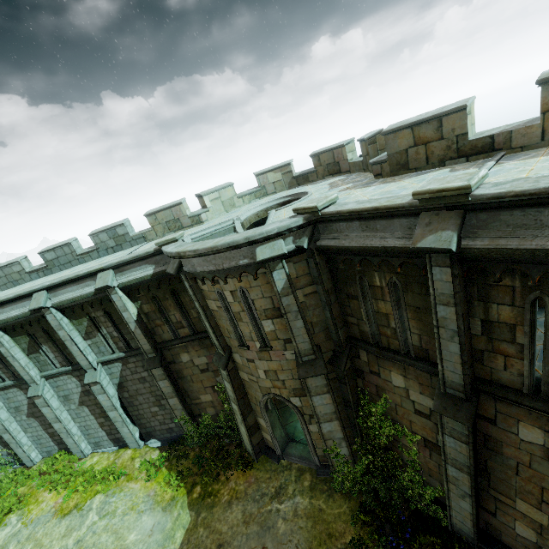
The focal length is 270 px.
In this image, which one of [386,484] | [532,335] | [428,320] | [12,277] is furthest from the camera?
[12,277]

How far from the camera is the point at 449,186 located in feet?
15.7

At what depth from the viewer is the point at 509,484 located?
277 inches

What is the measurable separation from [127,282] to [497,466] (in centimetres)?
1392

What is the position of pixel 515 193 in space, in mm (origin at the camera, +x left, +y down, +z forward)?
(-3732, -1257, 4258)

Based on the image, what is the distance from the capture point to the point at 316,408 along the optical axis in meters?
9.73

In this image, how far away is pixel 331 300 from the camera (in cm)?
876

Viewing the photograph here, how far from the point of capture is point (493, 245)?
188 inches

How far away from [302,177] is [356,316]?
995cm

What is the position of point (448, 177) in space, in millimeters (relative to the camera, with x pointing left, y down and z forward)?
(-3332, -1851, 5266)

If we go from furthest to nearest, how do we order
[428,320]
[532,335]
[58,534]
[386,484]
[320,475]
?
1. [58,534]
2. [320,475]
3. [386,484]
4. [428,320]
5. [532,335]

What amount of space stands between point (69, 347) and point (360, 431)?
13937 millimetres

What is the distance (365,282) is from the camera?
25.2 feet

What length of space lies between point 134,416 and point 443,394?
15.5 m

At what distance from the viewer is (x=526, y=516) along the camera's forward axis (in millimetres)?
7031

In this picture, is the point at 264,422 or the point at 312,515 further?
the point at 264,422

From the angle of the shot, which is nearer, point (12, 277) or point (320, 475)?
point (320, 475)

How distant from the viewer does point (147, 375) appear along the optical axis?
1427 cm

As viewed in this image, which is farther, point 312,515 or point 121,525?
point 121,525

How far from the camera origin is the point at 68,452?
16.7m

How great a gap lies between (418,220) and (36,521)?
20.8m

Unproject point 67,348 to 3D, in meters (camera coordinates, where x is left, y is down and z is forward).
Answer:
(10.67, 3.82, 14.13)

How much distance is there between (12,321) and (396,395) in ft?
57.0
